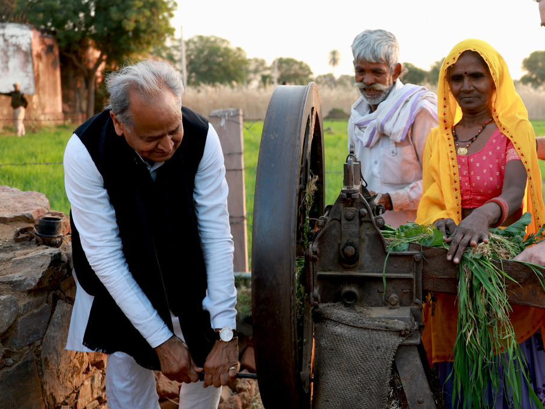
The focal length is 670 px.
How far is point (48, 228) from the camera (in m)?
3.547
